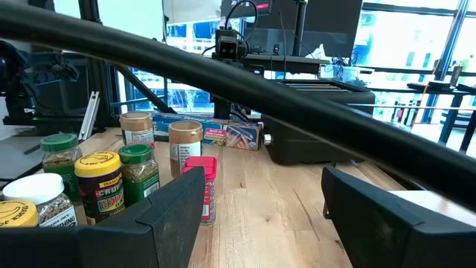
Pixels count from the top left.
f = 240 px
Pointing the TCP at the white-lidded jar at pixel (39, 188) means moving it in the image down.
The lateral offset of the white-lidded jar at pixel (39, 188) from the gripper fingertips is 209 mm left.
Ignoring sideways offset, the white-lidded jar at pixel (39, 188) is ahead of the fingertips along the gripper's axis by 103 mm.
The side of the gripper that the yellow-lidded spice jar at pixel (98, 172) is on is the left.
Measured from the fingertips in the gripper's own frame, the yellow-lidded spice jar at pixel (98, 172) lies 176 mm left, 80 mm down and 147 mm forward.
